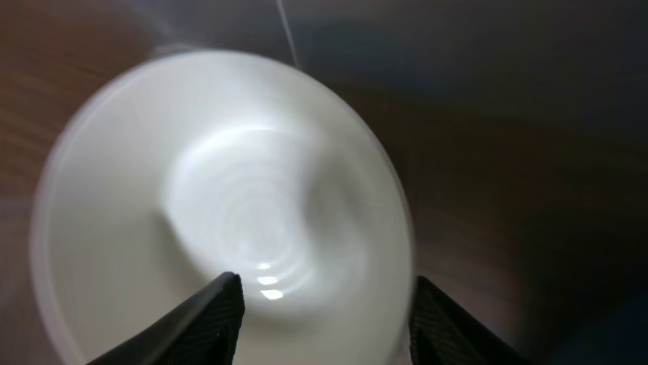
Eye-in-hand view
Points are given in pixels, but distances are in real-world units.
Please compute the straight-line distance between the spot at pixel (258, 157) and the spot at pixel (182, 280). approximately 2.5 inches
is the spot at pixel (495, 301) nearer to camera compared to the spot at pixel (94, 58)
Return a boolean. true
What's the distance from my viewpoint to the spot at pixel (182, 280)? approximately 5.6 inches
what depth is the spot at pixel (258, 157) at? approximately 5.5 inches
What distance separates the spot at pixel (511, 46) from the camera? approximately 5.4 inches
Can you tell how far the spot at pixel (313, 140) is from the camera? approximately 5.4 inches
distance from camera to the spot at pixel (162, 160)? approximately 5.2 inches
